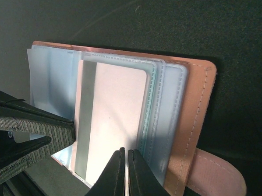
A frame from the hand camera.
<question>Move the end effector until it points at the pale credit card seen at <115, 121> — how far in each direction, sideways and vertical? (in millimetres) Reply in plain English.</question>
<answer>Needs 7 millimeters left and 15 millimeters up to point at the pale credit card seen at <115, 121>.</answer>
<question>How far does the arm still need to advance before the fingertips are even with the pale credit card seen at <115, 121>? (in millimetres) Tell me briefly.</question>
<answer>Something like 16 millimeters.</answer>
